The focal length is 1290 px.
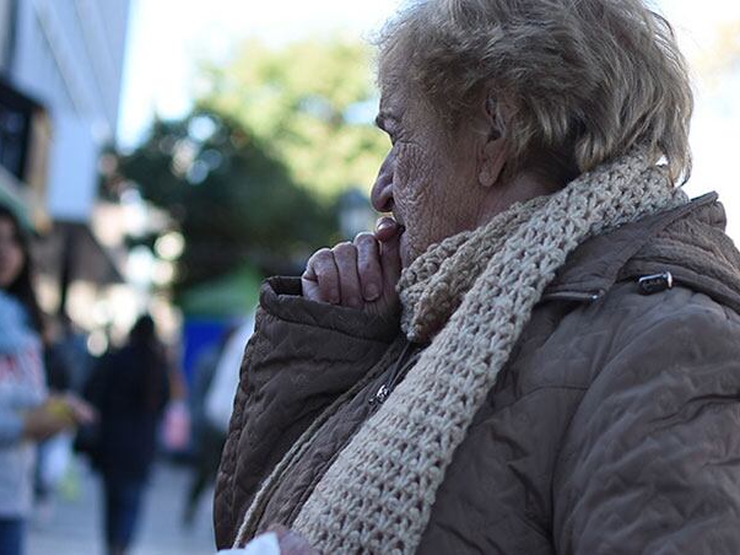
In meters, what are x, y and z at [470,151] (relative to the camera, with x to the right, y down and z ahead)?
(0.15, -0.19, 1.96)

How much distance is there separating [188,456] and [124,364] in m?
12.2

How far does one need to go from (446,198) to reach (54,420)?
10.1 ft

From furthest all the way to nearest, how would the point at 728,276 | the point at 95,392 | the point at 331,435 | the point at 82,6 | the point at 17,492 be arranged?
the point at 82,6 → the point at 95,392 → the point at 17,492 → the point at 331,435 → the point at 728,276

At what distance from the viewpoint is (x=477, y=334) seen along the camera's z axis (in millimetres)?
1766

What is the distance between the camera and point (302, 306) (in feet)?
7.32

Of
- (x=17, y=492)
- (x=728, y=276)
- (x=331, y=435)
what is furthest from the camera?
(x=17, y=492)

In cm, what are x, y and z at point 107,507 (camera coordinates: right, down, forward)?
(-181, 159, 882)

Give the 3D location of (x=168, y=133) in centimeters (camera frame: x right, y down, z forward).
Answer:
(-541, -388, 3441)

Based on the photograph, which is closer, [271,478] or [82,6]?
[271,478]

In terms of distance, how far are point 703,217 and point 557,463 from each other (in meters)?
0.48

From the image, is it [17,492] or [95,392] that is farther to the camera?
[95,392]

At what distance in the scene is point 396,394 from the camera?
1.86 metres

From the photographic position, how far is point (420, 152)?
6.62 feet

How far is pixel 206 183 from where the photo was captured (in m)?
33.6

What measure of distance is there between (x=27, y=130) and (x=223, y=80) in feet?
68.9

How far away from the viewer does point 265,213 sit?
3368 cm

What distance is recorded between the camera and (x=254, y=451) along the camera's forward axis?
225 centimetres

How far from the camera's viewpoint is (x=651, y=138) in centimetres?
193

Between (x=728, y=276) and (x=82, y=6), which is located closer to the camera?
(x=728, y=276)

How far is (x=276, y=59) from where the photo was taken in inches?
1477

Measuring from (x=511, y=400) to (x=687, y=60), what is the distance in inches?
25.7

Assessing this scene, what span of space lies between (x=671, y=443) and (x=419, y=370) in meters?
0.42
